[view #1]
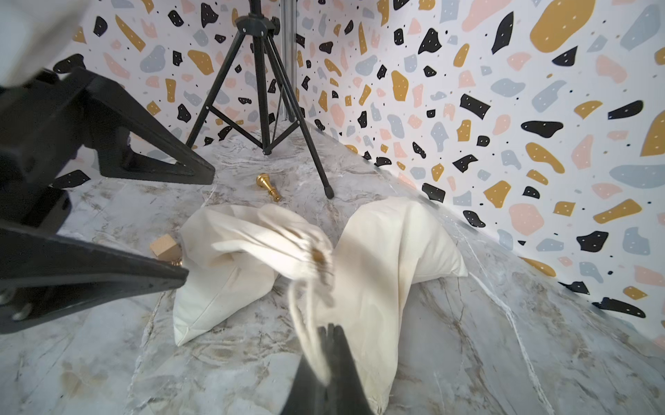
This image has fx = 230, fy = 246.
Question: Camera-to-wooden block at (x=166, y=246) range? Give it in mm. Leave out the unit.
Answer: 357

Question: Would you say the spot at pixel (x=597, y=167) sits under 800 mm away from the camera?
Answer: Yep.

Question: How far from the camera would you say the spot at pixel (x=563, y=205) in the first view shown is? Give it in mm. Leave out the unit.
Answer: 391

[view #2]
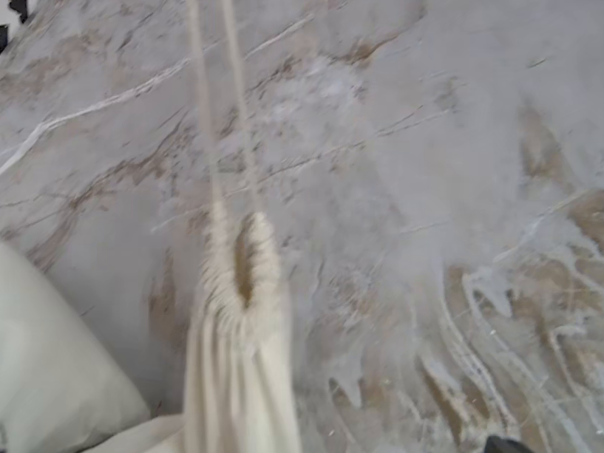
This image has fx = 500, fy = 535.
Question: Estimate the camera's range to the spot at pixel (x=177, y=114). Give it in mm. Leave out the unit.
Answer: 397

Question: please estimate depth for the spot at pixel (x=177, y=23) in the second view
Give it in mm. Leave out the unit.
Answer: 443

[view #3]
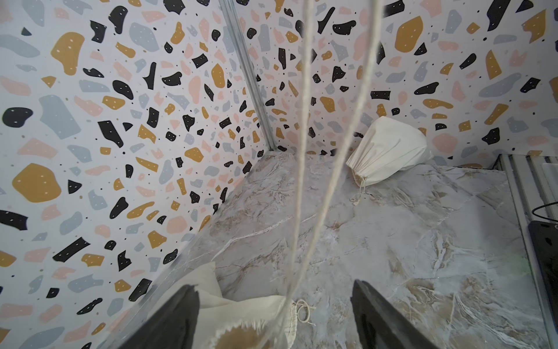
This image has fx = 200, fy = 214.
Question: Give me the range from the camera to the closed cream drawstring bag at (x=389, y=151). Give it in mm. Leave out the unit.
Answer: 506

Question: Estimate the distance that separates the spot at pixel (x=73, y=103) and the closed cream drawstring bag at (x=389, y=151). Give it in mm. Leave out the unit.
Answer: 697

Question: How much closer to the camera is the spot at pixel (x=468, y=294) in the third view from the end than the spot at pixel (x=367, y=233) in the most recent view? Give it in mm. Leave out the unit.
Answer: 79

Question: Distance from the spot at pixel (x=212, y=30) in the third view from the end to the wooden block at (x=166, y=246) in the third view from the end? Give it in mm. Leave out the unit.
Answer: 488

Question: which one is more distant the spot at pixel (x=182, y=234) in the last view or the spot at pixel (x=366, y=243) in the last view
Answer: spot at pixel (x=182, y=234) in the last view

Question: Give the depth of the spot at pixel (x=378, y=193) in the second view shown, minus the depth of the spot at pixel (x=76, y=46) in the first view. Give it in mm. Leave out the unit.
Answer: -87

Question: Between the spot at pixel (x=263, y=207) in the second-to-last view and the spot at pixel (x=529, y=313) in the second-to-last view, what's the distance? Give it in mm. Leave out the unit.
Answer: 170

